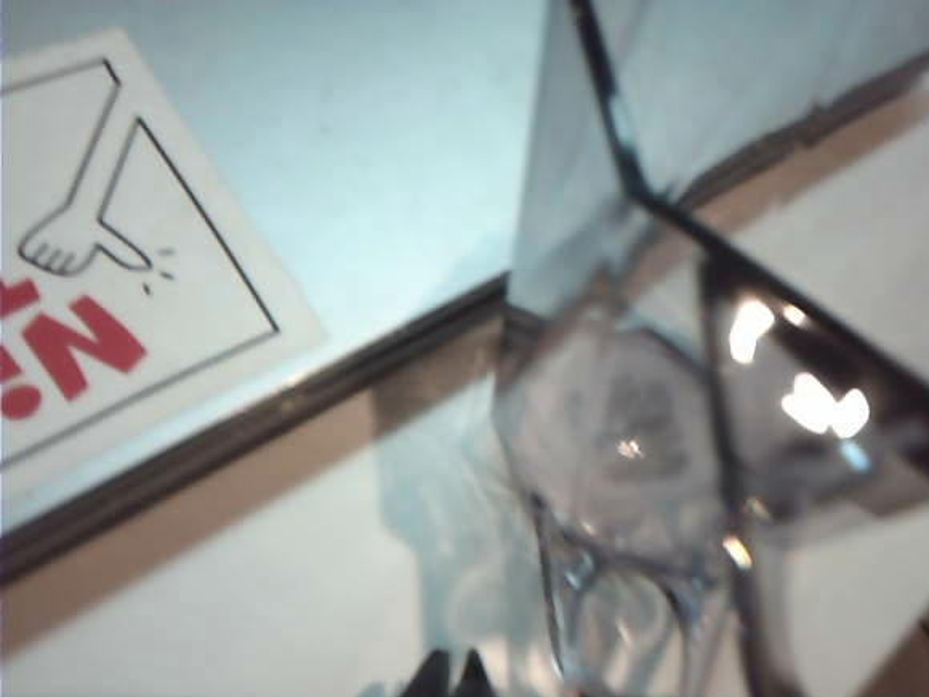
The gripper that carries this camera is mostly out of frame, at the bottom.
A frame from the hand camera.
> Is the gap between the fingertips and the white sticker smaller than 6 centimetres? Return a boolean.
false
